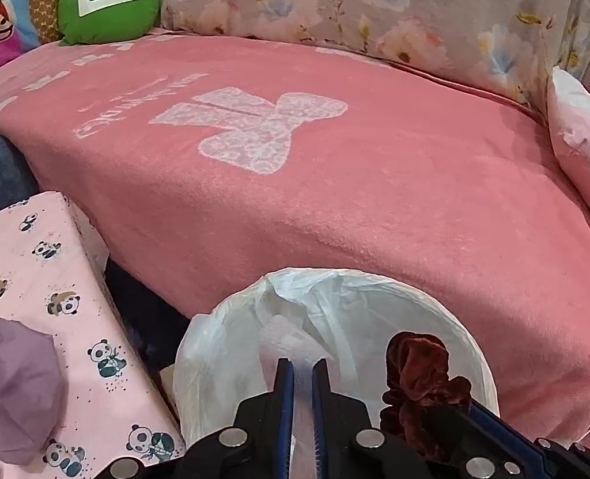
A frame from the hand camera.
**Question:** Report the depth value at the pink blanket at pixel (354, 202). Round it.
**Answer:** The picture puts the pink blanket at pixel (354, 202) at a depth of 0.36 m.

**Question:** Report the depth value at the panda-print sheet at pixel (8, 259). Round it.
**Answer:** The picture puts the panda-print sheet at pixel (8, 259) at a depth of 0.30 m.

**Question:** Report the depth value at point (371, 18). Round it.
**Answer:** The picture puts point (371, 18) at a depth of 0.75 m.

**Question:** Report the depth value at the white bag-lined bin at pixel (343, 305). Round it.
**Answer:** The picture puts the white bag-lined bin at pixel (343, 305) at a depth of 0.33 m.

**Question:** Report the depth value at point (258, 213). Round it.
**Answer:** The picture puts point (258, 213) at a depth of 0.35 m.

